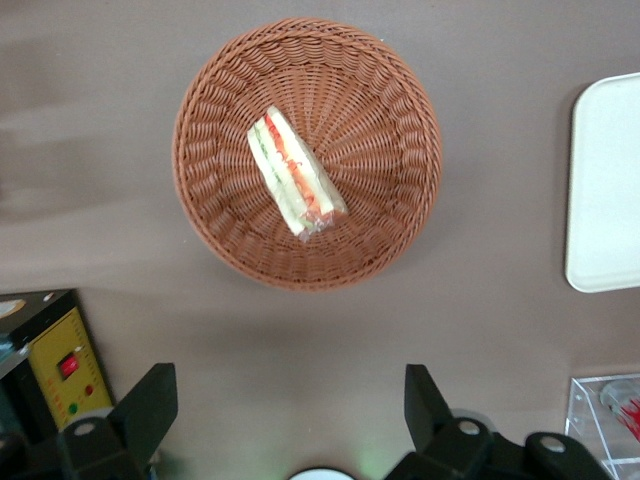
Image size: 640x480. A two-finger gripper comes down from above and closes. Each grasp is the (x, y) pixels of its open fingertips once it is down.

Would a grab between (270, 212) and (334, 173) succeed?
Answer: Yes

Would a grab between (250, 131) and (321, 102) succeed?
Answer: No

